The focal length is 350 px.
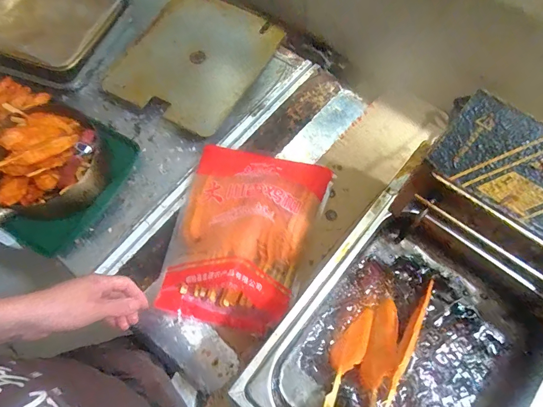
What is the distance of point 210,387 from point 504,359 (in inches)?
16.76

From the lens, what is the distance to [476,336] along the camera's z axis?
0.49 meters

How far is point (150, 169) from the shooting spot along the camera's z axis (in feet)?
2.36

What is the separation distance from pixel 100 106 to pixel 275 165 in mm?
459

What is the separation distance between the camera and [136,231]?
66.5 cm

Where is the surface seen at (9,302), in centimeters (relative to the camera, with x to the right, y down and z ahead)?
(-29.9, 11.3, 40.3)

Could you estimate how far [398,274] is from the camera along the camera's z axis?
1.720 ft

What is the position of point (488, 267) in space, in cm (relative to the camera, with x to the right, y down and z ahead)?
(31.0, 9.2, 50.4)

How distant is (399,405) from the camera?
458 mm

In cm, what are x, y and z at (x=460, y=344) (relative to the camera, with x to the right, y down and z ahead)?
(25.8, 19.2, 48.2)

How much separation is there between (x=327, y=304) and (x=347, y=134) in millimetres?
384

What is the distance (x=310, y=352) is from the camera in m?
0.48

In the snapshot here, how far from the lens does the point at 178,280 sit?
0.56 m

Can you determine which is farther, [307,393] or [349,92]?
[349,92]

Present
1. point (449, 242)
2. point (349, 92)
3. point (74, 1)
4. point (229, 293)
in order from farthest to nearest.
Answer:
point (74, 1) → point (349, 92) → point (229, 293) → point (449, 242)

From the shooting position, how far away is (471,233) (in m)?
0.45

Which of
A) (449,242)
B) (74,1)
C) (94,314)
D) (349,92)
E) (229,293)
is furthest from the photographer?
(74,1)

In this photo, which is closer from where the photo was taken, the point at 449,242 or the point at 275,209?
the point at 449,242

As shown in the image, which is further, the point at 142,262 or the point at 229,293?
the point at 142,262

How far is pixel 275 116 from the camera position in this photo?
0.77m

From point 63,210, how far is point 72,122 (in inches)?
6.51

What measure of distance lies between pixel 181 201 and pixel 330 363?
0.39m

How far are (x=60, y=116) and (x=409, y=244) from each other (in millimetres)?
653
